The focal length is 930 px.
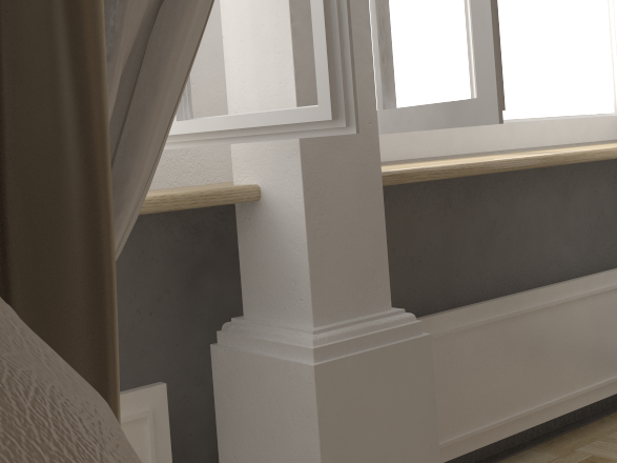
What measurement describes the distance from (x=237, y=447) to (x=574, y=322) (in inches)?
48.4

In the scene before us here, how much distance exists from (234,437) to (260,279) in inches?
12.0

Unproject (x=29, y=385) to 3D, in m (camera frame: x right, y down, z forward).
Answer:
(-0.06, 0.04, 0.21)

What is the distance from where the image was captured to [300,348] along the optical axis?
1.64 m

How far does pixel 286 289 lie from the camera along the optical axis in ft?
5.61

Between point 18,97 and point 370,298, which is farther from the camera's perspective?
point 370,298

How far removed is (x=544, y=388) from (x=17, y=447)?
2498 mm

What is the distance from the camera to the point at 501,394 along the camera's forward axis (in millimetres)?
2442

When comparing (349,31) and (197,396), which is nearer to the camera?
(349,31)

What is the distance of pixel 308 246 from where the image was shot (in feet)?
5.43

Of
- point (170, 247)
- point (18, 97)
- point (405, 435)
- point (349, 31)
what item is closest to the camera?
point (18, 97)

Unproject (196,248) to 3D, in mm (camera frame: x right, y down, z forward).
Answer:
(-234, 36, 1936)

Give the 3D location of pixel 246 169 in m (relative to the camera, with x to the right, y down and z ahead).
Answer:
(-0.12, -0.12, 1.76)

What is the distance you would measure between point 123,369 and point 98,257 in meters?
1.03

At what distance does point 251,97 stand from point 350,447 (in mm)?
650

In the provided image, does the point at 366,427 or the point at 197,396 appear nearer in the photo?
the point at 366,427

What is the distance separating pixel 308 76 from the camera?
5.41ft

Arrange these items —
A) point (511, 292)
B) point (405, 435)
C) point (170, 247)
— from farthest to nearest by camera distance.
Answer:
point (511, 292) > point (170, 247) > point (405, 435)

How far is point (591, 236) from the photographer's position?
291 cm

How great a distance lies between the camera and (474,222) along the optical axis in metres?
2.54

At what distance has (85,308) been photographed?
0.84 m

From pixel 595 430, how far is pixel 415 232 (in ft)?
2.84

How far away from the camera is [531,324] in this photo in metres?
2.52
